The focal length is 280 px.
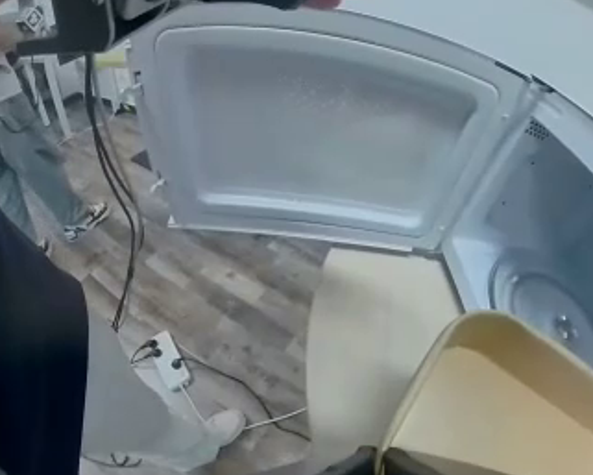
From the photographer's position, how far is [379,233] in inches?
13.51

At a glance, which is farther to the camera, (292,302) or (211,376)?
(292,302)

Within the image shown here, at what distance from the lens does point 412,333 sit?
0.285 meters

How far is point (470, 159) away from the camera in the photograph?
0.260 meters

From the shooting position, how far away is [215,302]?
3.794ft

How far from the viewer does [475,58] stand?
19.5 cm

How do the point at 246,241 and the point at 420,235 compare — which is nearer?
the point at 420,235

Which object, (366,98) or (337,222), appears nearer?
(366,98)

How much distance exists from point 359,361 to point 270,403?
2.545ft

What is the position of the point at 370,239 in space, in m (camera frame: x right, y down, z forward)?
(0.092, 0.000, 0.349)

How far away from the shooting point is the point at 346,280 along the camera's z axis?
33.5cm

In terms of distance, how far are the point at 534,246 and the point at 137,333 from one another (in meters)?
1.291

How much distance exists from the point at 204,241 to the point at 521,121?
133.4cm

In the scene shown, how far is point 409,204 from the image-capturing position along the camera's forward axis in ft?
1.046

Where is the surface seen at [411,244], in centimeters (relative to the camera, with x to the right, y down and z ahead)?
(14.8, 0.6, 34.8)

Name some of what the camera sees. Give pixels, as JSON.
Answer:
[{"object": "container", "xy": [542, 427]}]

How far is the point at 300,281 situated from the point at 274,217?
0.915m

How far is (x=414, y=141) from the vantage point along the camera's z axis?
0.265 m
